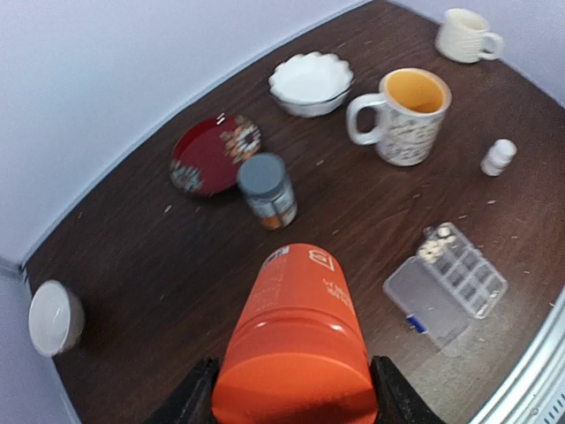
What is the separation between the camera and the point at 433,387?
0.987ft

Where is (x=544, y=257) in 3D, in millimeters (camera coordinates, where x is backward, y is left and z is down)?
(-332, -381, 55)

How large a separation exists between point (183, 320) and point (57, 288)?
218mm

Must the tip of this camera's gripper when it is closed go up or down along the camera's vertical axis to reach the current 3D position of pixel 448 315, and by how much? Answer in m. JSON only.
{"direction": "down", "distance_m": 0.068}

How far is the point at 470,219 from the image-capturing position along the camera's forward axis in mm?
375

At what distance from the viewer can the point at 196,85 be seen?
54.5cm

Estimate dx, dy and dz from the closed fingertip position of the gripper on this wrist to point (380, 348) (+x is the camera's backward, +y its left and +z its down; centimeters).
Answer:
(-23.9, -10.9, 10.4)

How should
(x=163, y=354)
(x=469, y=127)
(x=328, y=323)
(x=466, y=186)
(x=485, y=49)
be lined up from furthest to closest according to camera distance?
1. (x=485, y=49)
2. (x=469, y=127)
3. (x=466, y=186)
4. (x=163, y=354)
5. (x=328, y=323)

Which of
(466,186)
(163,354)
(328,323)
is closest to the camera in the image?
(328,323)

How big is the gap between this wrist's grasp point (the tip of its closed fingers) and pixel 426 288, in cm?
31.1

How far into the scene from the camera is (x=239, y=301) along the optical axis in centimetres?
38.1

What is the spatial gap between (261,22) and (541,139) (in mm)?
608

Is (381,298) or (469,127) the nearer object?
(381,298)

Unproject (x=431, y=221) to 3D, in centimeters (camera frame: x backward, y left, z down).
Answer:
(-38.4, -19.6, 0.0)

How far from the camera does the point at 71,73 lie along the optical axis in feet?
1.161

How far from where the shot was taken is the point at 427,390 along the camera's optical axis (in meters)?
0.301

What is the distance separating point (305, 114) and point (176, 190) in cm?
24.7

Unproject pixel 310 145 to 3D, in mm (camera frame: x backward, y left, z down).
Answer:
(-460, -31, -120)

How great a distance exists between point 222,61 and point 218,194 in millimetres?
307

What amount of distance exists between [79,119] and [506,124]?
2.531 feet

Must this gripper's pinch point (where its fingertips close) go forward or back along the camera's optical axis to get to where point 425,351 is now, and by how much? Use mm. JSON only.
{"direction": "forward", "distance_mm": 228}

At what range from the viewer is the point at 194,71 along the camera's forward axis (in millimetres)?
521

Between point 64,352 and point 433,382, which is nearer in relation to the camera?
point 433,382

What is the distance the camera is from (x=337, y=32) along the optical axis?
57.7cm

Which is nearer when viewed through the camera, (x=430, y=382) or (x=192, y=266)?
(x=430, y=382)

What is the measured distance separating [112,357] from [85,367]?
0.069 meters

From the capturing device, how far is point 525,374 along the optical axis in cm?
27.8
